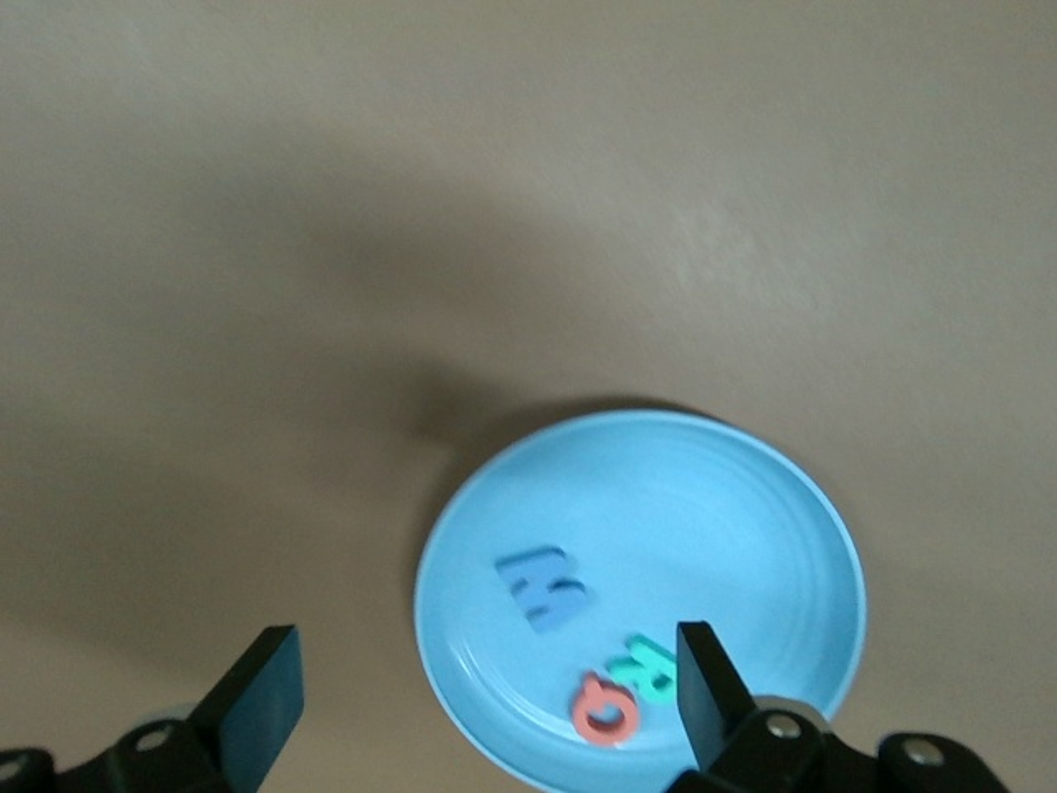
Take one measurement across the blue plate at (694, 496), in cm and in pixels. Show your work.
Physical size ~ 19.3 cm
Opposite edges: (431, 685), (835, 509)
Size in the image = sqrt((835 - 431)**2 + (685 - 509)**2) = 441 px
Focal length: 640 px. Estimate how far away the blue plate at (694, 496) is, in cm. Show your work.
Distance = focal length * physical size / size in the image = 640 * 19.3 / 441 = 28.0 cm
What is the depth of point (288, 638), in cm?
14.2
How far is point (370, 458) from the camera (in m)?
0.293
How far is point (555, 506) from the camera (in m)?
0.289
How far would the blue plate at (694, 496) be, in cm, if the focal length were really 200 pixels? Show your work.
Distance = focal length * physical size / size in the image = 200 * 19.3 / 441 = 8.8 cm
